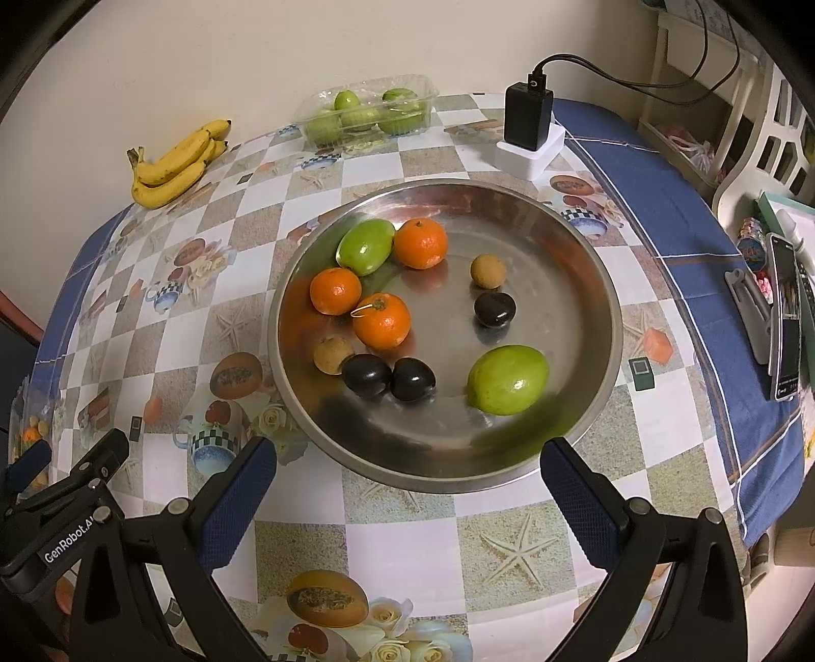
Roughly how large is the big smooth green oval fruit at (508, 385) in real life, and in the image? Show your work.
True span ≈ 3.8 cm
Endpoints: (508, 345), (508, 415)
Apparent span = 415 − 345 = 70 px
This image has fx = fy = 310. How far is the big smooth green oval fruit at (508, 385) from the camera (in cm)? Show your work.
Depth = focal length × true span / apparent span = 310 × 3.8 / 70 = 16.8 cm
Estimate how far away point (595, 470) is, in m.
0.16
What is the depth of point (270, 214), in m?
0.29
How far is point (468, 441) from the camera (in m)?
0.18
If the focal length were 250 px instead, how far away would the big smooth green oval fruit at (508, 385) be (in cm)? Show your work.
Depth = focal length × true span / apparent span = 250 × 3.8 / 70 = 13.6 cm
